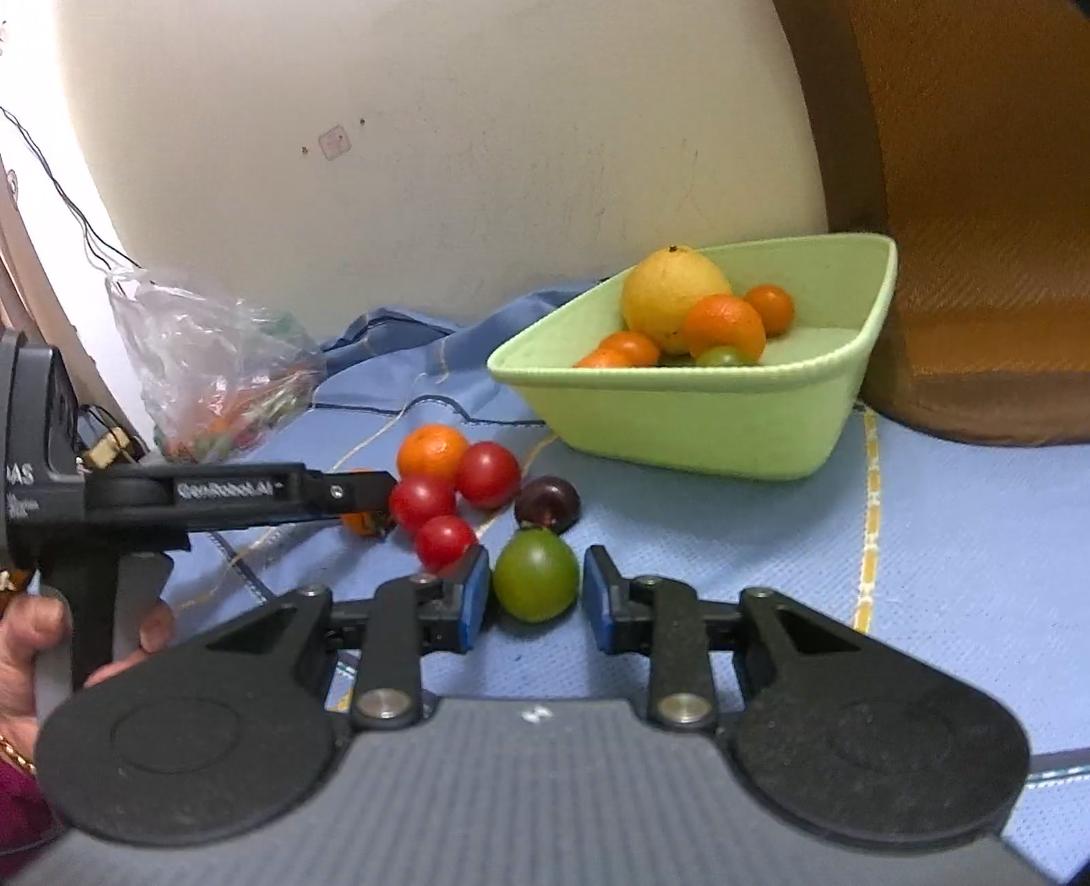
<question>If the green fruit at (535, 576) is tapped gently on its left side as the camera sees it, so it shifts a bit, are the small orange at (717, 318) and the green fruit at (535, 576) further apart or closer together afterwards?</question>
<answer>closer together</answer>
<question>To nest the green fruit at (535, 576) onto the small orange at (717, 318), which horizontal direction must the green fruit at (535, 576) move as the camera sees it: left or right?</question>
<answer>right</answer>
